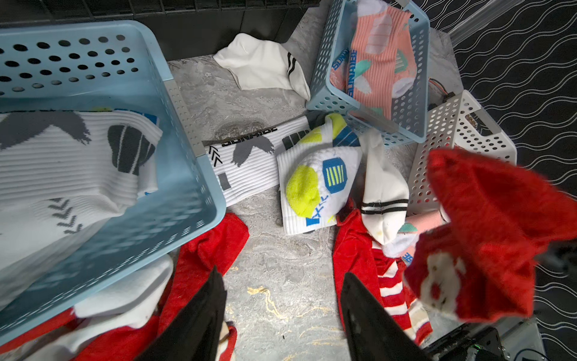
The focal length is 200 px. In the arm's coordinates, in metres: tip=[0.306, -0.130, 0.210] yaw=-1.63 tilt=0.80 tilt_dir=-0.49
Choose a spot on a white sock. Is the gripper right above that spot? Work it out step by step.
White sock: at (261, 64)
Where the gripper would land: (228, 247)
Error right in the picture ≈ 0.037 m
Error up in the picture ≈ 0.269 m
Picture right, in the arm's axes = (cos(yaw), sin(yaw)) = (cos(-1.63), sin(-1.63)) = (-0.059, -0.998)
Picture up, in the arm's axes = (-sin(yaw), cos(yaw)) = (0.998, -0.059)
Move = error right · picture right + error up · picture up = 0.037 · (-0.059, -0.998) + 0.269 · (0.998, -0.059) = (0.266, -0.053) m
Goal = tip + move = (0.306, -0.130) + (0.266, -0.053) = (0.572, -0.183) m
Length of the move = √(0.266² + (-0.053)²) = 0.271 m
Lined up (within 0.02 m)? 0.271 ≥ 0.02, so no
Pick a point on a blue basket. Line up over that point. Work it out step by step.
Blue basket: at (181, 211)
Where the gripper would land: (228, 247)
Error right in the picture ≈ -0.059 m
Error up in the picture ≈ 0.042 m
Picture right, in the arm's axes = (cos(yaw), sin(yaw)) = (cos(-1.63), sin(-1.63)) = (-0.059, -0.998)
Picture up, in the arm's axes = (-sin(yaw), cos(yaw)) = (0.998, -0.059)
Move = error right · picture right + error up · picture up = -0.059 · (-0.059, -0.998) + 0.042 · (0.998, -0.059) = (0.045, 0.056) m
Goal = tip + move = (0.306, -0.130) + (0.045, 0.056) = (0.351, -0.074) m
Length of the move = √(0.045² + 0.056²) = 0.072 m
Lined up to begin with (within 0.02 m)? 0.072 ≥ 0.02, so no
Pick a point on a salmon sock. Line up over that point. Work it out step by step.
Salmon sock: at (381, 23)
Where the gripper would land: (228, 247)
Error right in the picture ≈ 0.232 m
Error up in the picture ≈ 0.350 m
Picture right, in the arm's axes = (cos(yaw), sin(yaw)) = (cos(-1.63), sin(-1.63)) = (-0.059, -0.998)
Picture up, in the arm's axes = (-sin(yaw), cos(yaw)) = (0.998, -0.059)
Move = error right · picture right + error up · picture up = 0.232 · (-0.059, -0.998) + 0.350 · (0.998, -0.059) = (0.336, -0.252) m
Goal = tip + move = (0.306, -0.130) + (0.336, -0.252) = (0.642, -0.382) m
Length of the move = √(0.336² + (-0.252)²) = 0.420 m
Lined up to begin with (within 0.02 m)? 0.420 ≥ 0.02, so no
